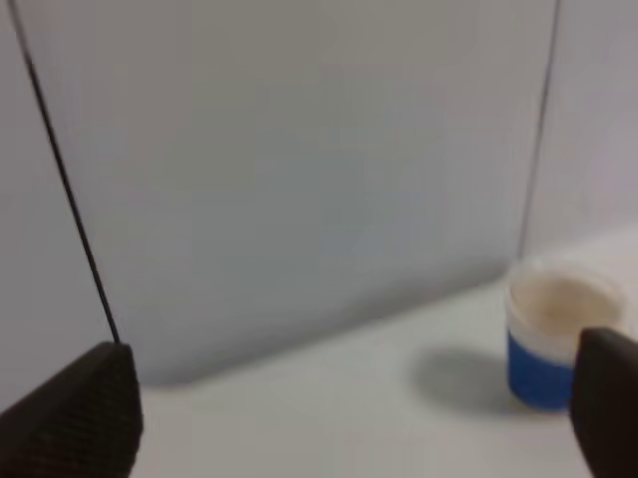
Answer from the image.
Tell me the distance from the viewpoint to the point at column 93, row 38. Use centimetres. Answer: 38.4cm
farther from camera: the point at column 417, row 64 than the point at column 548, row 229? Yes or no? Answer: no
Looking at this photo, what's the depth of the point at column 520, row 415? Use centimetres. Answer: 47.4cm
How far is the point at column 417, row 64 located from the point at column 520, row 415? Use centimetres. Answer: 29.3cm
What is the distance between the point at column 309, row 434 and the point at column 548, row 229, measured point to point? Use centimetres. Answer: 38.0cm
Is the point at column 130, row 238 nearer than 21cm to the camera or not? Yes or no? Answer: no
